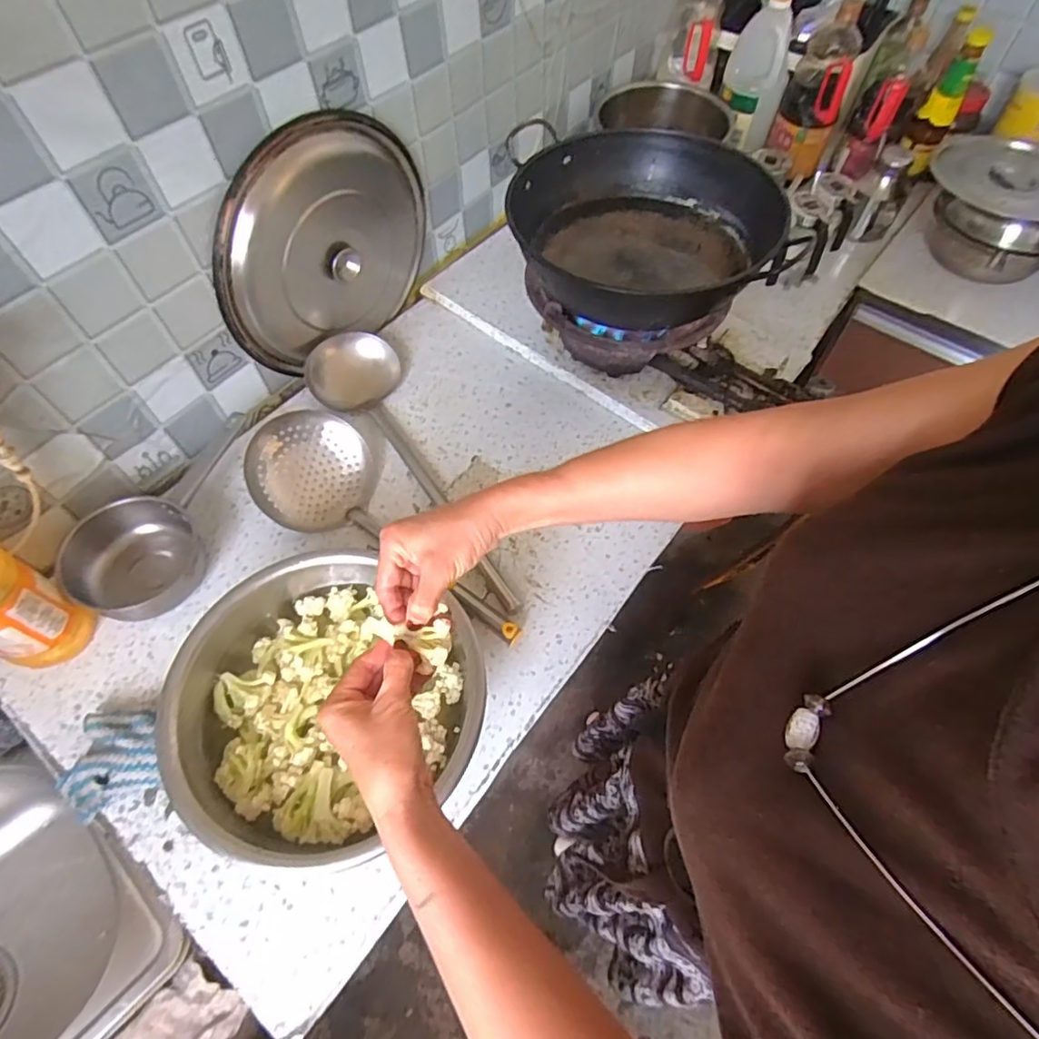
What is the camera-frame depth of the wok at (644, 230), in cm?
81.2
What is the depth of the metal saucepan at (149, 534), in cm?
78.8
